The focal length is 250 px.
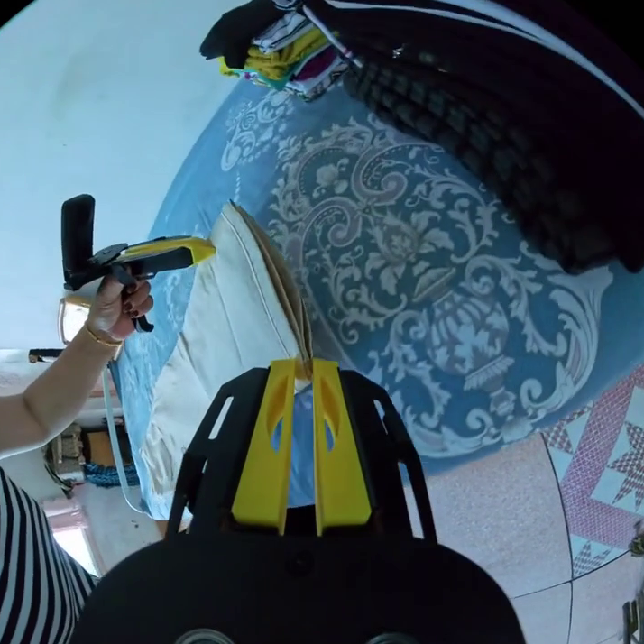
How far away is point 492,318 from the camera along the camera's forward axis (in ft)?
0.694

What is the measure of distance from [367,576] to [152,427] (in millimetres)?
931

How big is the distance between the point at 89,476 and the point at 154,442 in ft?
7.635

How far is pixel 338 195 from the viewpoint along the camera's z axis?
0.347m

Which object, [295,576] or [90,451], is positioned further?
[90,451]

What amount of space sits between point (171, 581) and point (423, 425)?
0.249m

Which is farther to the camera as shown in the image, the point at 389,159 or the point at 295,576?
the point at 389,159

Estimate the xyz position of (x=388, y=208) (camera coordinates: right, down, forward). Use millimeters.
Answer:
(81, -139, 295)

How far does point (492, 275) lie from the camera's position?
0.216m

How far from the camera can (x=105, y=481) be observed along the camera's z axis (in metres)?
1.781

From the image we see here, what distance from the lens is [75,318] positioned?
952mm

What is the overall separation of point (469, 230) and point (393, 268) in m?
0.093

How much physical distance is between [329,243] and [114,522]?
372.5cm

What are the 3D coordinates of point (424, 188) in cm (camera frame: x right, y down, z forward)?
(11.9, -15.9, 26.9)

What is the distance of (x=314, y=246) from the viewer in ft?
1.188

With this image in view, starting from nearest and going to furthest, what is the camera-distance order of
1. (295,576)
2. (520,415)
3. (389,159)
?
(295,576) → (520,415) → (389,159)

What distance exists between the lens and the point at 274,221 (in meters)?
0.424

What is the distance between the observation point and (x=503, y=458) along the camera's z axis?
0.614 metres

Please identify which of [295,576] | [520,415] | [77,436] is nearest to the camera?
[295,576]

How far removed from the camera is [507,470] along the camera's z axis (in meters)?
0.598

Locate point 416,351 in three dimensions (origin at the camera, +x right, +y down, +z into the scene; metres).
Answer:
(0.097, 0.028, 0.253)

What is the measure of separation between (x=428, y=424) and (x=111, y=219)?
3.701 feet
